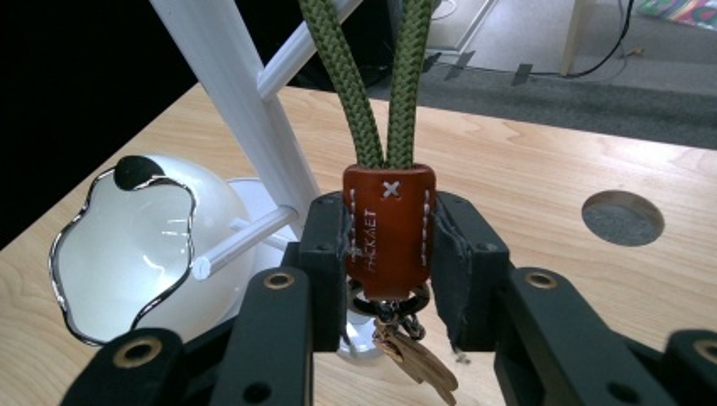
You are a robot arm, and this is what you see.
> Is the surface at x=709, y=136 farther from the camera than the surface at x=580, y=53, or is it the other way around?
The surface at x=580, y=53.
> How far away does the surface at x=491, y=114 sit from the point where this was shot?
Roughly 1.273 m.
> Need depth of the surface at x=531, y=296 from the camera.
Roughly 0.065 m.
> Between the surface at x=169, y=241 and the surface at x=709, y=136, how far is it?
Roughly 1.367 m.
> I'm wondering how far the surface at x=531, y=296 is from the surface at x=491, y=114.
Roughly 1.323 m.
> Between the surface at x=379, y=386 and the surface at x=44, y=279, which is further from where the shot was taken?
The surface at x=44, y=279.
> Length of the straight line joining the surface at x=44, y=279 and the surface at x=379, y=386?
Roughly 0.349 m.
